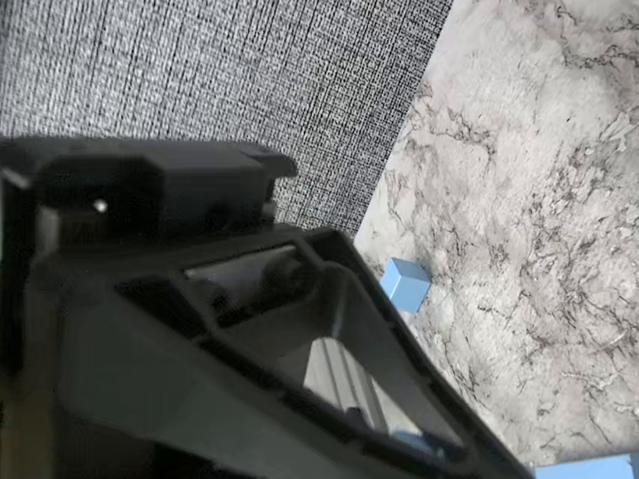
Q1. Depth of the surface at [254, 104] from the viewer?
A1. Roughly 59.2 centimeters

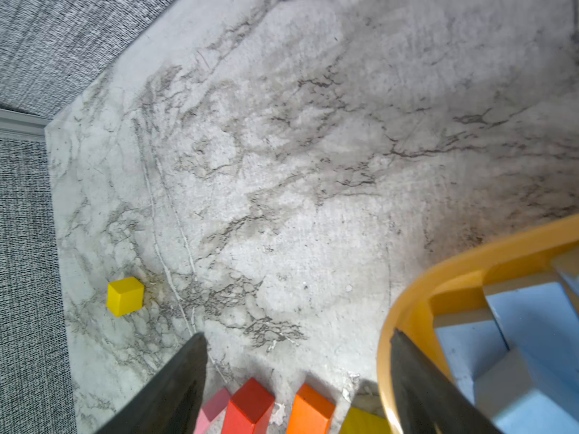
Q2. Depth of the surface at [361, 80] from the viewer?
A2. Roughly 16.6 centimeters

